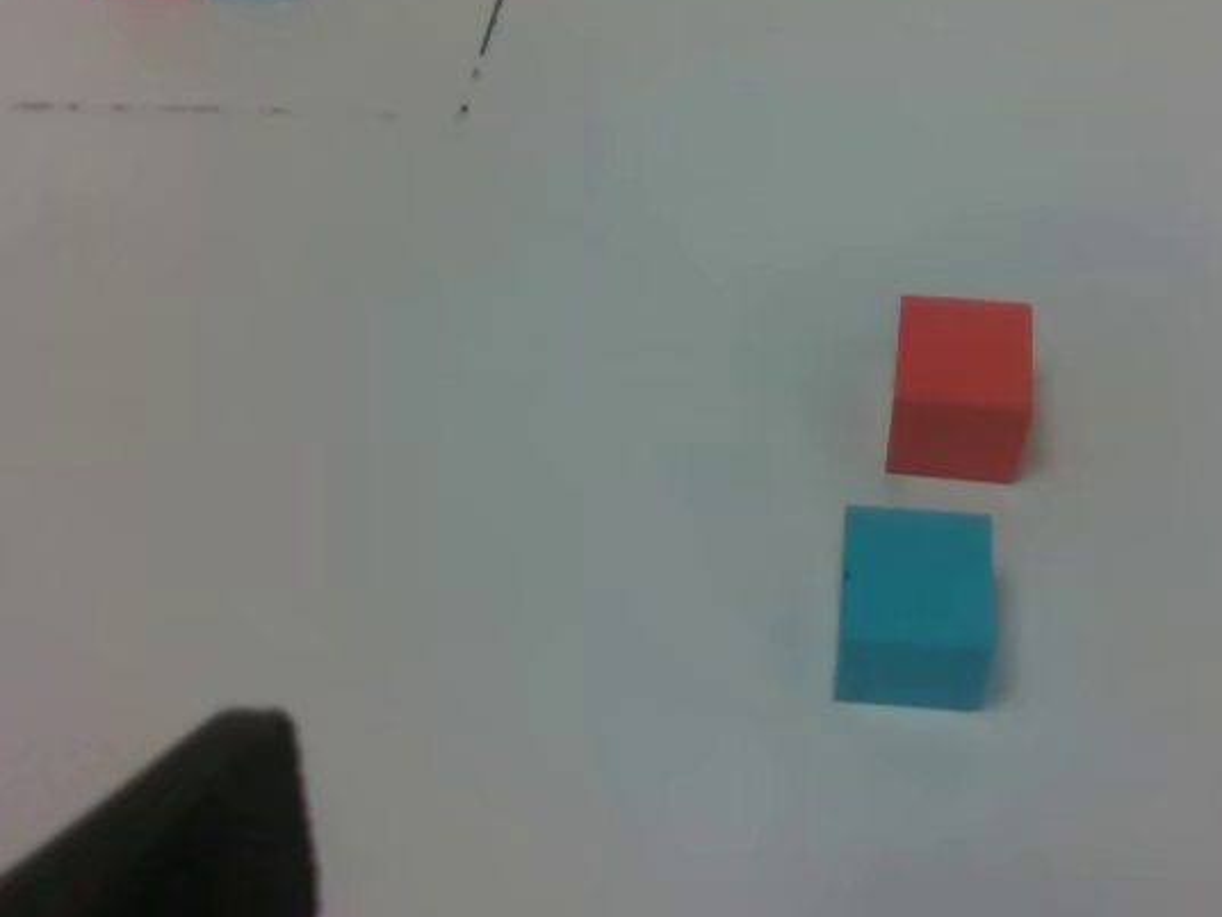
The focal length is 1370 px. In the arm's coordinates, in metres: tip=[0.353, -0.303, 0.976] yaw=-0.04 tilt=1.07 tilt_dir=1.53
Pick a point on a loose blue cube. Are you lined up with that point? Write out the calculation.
Loose blue cube: at (913, 605)
Spot straight below the gripper: below the image
Offset right in the image ≈ 0.042 m
Offset up in the image ≈ 0.129 m
Image right, in the arm's axes = (cos(yaw), sin(yaw)) = (cos(-0.04), sin(-0.04)) = (0.999, -0.040)
Image up, in the arm's axes = (-sin(yaw), cos(yaw)) = (0.040, 0.999)
Move = offset right · image right + offset up · image up = 0.042 · (0.999, -0.040) + 0.129 · (0.040, 0.999) = (0.047, 0.127) m
Target = tip + move = (0.353, -0.303) + (0.047, 0.127) = (0.400, -0.176) m
Distance to move = √(0.047² + 0.127²) = 0.135 m
Lined up (within 0.02 m)? 0.135 ≥ 0.02, so no
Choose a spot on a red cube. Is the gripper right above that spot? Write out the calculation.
Red cube: at (960, 386)
Spot straight below the gripper: below the image
Offset right in the image ≈ 0.061 m
Offset up in the image ≈ 0.196 m
Image right, in the arm's axes = (cos(yaw), sin(yaw)) = (cos(-0.04), sin(-0.04)) = (0.999, -0.040)
Image up, in the arm's axes = (-sin(yaw), cos(yaw)) = (0.040, 0.999)
Move = offset right · image right + offset up · image up = 0.061 · (0.999, -0.040) + 0.196 · (0.040, 0.999) = (0.069, 0.193) m
Target = tip + move = (0.353, -0.303) + (0.069, 0.193) = (0.422, -0.110) m
Distance to move = √(0.069² + 0.193²) = 0.205 m
Lined up (within 0.02 m)? 0.205 ≥ 0.02, so no
